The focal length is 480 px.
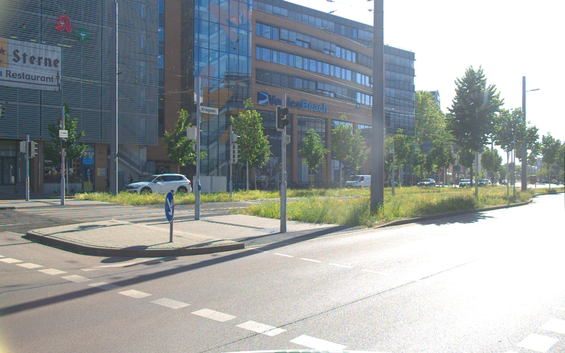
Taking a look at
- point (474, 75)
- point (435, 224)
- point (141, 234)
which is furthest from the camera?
point (474, 75)

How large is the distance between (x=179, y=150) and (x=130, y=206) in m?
20.2

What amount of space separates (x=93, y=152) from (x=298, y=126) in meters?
31.3

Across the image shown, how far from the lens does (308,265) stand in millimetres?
8035

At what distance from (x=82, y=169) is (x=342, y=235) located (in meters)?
40.5

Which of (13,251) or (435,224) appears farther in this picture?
(435,224)

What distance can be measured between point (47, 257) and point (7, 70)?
40384mm

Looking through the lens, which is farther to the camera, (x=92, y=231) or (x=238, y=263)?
(x=92, y=231)

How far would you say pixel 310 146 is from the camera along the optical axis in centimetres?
5865

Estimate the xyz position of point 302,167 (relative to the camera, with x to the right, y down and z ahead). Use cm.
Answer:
(224, -86, 7097)

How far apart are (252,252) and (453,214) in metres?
11.0

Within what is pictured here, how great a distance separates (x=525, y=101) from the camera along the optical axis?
4069 cm

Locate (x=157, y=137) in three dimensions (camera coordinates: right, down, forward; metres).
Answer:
(-13.66, -3.67, 50.22)

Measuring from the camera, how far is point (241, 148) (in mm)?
34943

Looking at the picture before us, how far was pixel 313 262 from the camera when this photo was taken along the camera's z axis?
840 cm

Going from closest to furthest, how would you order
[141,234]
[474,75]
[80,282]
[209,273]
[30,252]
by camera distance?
[80,282], [209,273], [30,252], [141,234], [474,75]

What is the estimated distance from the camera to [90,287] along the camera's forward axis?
6360 millimetres

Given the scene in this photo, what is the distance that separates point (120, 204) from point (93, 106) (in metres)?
26.5

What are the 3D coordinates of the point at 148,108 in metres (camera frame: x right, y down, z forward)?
(-14.55, -6.44, 49.69)

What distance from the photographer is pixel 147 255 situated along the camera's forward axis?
876 cm

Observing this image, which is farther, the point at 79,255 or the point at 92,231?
the point at 92,231

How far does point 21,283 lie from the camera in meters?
6.48

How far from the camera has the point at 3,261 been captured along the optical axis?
8084 millimetres
